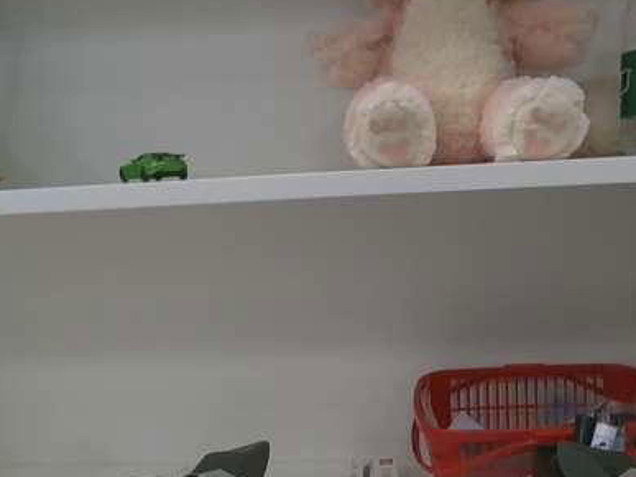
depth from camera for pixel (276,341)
~76.0 cm.

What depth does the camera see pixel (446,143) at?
~55.7 cm.

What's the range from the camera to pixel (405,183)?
~47.9 cm.

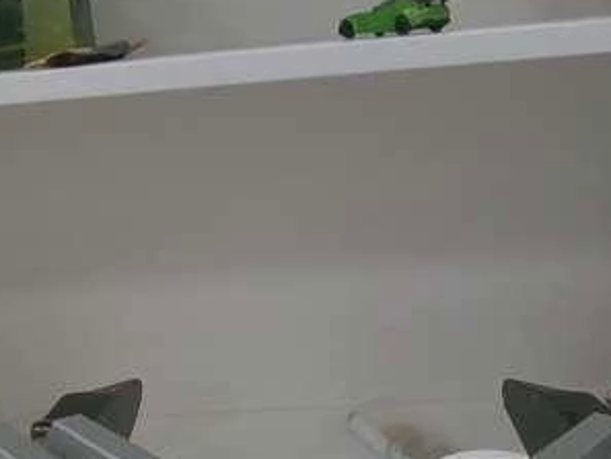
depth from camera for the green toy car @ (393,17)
~53.3 cm.

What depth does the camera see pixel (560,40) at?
~46.2 cm.

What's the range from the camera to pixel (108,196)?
~74.2 cm.

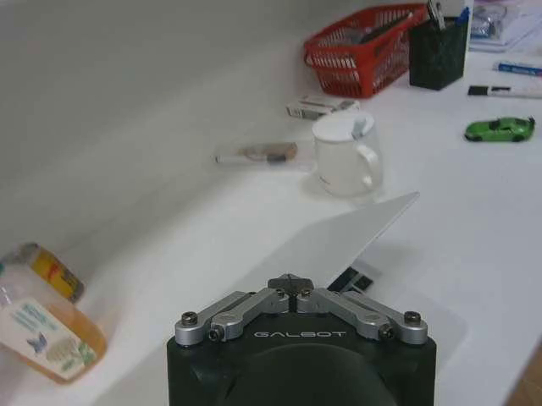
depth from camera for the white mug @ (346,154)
~43.0 cm.

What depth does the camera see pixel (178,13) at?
~54.6 cm.

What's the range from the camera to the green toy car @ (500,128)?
~47.4 cm.

